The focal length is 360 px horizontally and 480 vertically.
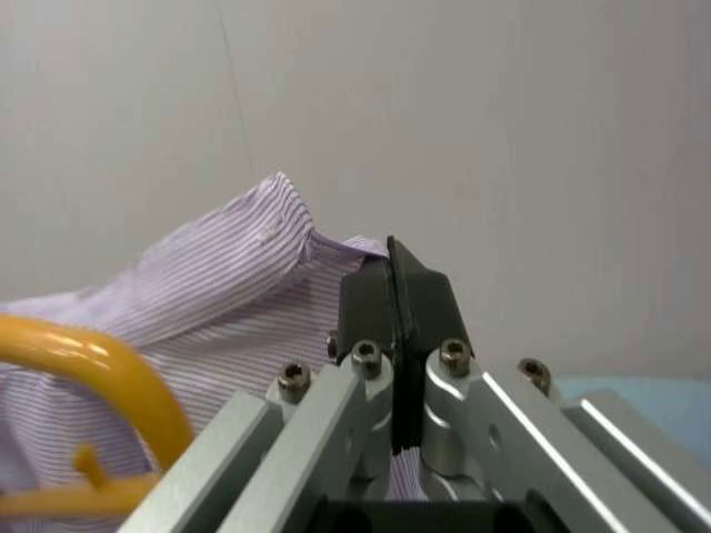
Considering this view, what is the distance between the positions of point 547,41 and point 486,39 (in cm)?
7.4

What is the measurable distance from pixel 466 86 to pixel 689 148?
26.0cm

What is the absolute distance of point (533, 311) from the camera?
0.502m

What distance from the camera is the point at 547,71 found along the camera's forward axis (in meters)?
0.453

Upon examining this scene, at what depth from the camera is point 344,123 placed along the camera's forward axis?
1.841ft

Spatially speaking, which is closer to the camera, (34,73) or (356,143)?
(356,143)

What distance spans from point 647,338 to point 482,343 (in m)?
0.199

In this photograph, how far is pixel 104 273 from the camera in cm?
81.1

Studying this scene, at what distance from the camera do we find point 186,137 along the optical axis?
67.4cm

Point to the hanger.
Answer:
[122, 383]

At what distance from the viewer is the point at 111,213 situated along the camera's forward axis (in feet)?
2.553

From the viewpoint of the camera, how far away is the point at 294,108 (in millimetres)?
586

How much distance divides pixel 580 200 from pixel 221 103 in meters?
0.574

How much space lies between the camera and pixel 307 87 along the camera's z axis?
574mm

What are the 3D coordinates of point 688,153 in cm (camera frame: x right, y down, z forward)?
(38.7, -10.0, 41.3)

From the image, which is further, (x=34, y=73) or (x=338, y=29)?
(x=34, y=73)

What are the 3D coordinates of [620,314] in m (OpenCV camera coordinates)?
(0.346, 0.044, 0.462)
